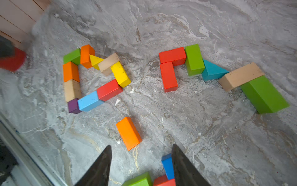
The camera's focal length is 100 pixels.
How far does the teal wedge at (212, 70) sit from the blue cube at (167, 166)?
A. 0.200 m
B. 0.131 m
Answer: A.
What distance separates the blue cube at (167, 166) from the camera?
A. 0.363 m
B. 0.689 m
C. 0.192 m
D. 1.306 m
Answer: C.
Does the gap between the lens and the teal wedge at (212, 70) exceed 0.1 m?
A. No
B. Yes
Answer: B.
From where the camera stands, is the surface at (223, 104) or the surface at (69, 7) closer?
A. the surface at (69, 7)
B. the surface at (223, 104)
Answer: B.
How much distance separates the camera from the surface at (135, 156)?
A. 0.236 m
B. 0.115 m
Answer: A.
